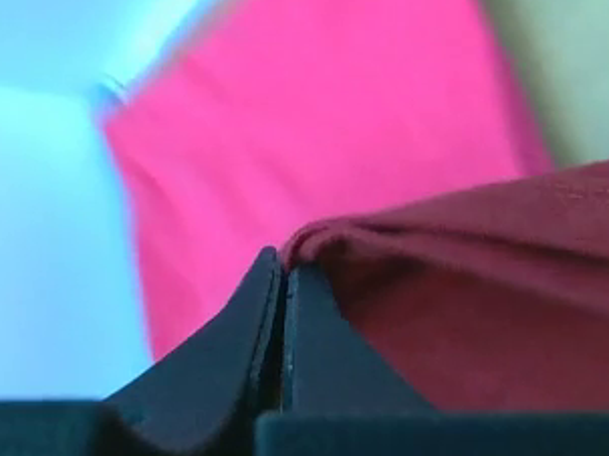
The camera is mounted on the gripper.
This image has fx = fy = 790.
The estimated distance from the surface at (x=507, y=23) to the surface at (x=49, y=188) is 372 mm.
Going straight from the surface at (x=41, y=71) to the surface at (x=327, y=75) covers 299 mm.
Of the surface at (x=41, y=71) and the surface at (x=327, y=75), the one nearer the lens is the surface at (x=327, y=75).
The estimated distance from the surface at (x=190, y=348) to the surface at (x=382, y=132) is 271 mm.
In this image, the depth of the surface at (x=49, y=188) is roughly 583 mm.
The distance from the camera to the surface at (x=507, y=23) is 342 mm.
